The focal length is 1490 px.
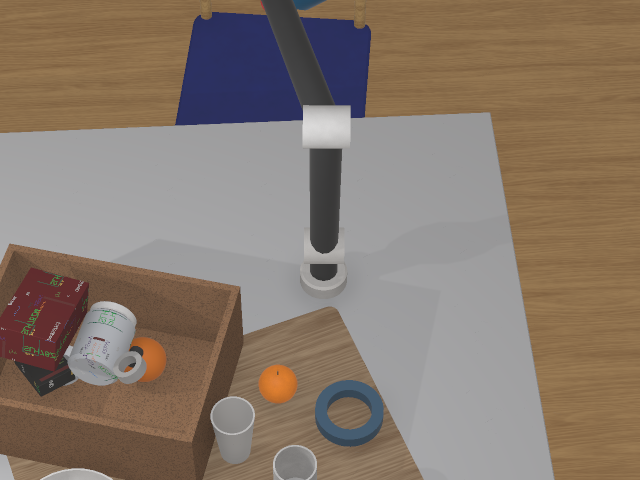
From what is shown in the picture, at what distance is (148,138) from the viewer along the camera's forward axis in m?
2.878

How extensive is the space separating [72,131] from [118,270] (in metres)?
0.503

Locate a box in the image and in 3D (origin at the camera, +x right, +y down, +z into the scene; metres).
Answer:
(42, 318), at (-0.440, 0.124, 2.369)

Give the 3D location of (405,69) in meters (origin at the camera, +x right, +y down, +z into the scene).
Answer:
(0.242, -0.482, 4.227)

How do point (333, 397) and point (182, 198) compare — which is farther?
point (182, 198)

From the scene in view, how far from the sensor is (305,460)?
2380mm

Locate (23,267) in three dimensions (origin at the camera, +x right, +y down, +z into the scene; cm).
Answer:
(-50.4, 4.7, 253.8)

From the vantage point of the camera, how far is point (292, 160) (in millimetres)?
2847

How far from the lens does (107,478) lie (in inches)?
93.37

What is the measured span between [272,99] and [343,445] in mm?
1265

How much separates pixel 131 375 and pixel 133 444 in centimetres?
12.0

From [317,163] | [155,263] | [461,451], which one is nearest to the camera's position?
[317,163]

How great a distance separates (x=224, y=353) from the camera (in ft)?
7.965

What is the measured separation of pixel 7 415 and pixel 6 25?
7.239 ft

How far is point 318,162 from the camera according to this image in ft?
7.418

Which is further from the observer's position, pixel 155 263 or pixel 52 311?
pixel 155 263

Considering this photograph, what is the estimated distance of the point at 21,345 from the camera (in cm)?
235.4

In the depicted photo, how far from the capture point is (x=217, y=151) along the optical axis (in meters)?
2.859
